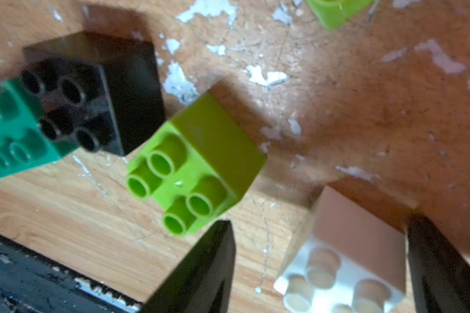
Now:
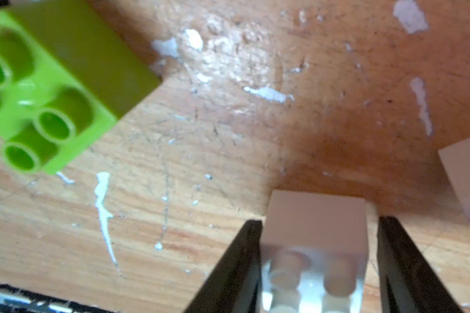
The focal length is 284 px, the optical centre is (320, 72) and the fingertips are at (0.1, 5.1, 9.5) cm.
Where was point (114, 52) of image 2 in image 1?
[234, 139]
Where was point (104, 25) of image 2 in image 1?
[227, 116]
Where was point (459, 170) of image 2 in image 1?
out of view
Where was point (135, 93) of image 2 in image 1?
[250, 173]
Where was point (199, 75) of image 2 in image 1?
[297, 155]
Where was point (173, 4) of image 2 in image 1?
[278, 100]
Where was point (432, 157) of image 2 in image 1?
out of view
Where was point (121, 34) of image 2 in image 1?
[238, 122]
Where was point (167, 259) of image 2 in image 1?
[265, 302]
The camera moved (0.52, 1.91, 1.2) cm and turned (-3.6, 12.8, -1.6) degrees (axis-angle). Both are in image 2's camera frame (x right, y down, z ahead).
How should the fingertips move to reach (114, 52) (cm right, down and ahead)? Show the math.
Same point in image 1: (234, 139)
Lens distortion: small, but non-square pixels can throw off triangulation
Estimated depth ≈ 7.6 cm
Right of the camera = (x - centre x) * depth / focal length = (114 - 320) * 7.6 / 284 = -5.5 cm
Down from the camera = (y - centre y) * depth / focal length = (52 - 72) * 7.6 / 284 = -0.5 cm
Offset = (right, down, depth) - fingertips = (-5.5, -0.5, 7.6) - (0.1, 5.1, 9.5) = (-5.6, -5.6, -1.9) cm
Would closing now pinch that exact spot? no
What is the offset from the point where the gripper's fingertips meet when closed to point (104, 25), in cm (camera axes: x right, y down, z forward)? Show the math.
Same point in image 1: (227, 116)
Lens distortion: small, but non-square pixels can throw off triangulation
Estimated depth ≈ 7.8 cm
Right of the camera = (x - centre x) * depth / focal length = (104 - 320) * 7.8 / 284 = -5.9 cm
Down from the camera = (y - centre y) * depth / focal length = (25 - 72) * 7.8 / 284 = -1.3 cm
Offset = (right, down, depth) - fingertips = (-5.9, -1.3, 7.8) - (0.1, 5.1, 9.5) = (-6.0, -6.4, -1.7) cm
Would closing now pinch that exact spot? no
